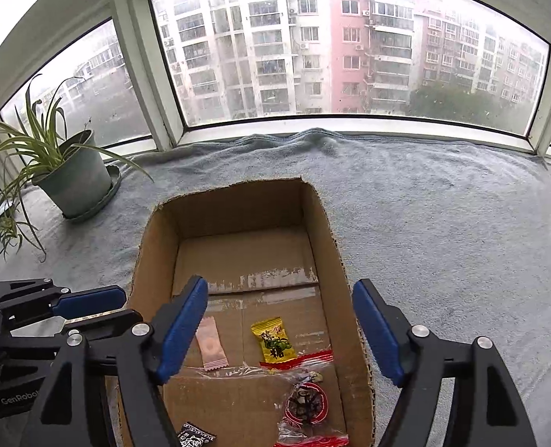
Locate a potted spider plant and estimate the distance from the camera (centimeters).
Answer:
(69, 181), 28.9 centimeters

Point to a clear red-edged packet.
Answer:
[306, 407]

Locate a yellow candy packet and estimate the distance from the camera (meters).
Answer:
[273, 339], 0.190 meters

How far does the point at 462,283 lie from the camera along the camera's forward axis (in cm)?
20.5

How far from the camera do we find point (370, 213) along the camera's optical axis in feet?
0.937

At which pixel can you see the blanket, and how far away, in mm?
[455,244], 237 mm

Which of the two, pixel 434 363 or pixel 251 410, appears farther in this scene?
pixel 251 410

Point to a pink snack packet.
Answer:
[211, 343]

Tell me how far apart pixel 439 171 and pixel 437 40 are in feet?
0.802

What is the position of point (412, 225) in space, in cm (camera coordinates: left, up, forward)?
(-16.5, -0.4, 26.5)

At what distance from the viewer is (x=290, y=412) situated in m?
0.132

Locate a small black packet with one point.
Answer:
(193, 439)

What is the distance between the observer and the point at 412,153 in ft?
1.179

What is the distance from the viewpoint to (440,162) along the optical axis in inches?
13.33

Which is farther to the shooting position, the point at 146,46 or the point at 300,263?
the point at 146,46

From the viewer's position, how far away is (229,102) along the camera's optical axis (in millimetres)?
408

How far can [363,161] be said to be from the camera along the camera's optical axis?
1.161ft

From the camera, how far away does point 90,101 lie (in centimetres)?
37.9

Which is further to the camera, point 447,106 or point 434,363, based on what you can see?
point 447,106

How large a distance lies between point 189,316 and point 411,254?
0.238 m

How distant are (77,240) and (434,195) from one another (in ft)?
1.842

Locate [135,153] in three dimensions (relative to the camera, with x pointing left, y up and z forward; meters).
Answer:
(0.296, 0.146, 0.444)

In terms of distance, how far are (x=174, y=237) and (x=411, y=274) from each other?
264 millimetres
